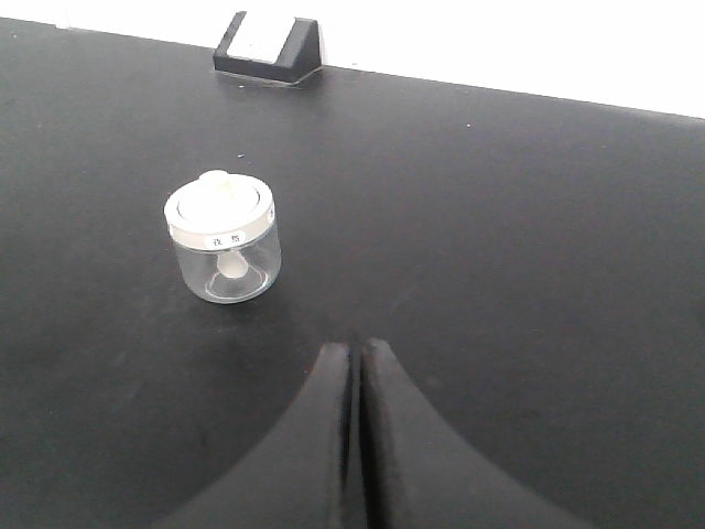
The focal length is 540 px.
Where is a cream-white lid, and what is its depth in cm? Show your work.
Pixel: (221, 209)
Edges: (167, 220), (272, 199)
Span in the image = sqrt((272 - 167)**2 + (220 - 199)**2) = 107 px
True span ~ 7.8 cm
Depth = focal length * true span / span in the image = 540 * 7.8 / 107 = 39.4 cm
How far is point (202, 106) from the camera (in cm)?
75.8
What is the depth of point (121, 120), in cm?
72.8
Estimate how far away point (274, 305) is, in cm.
44.1
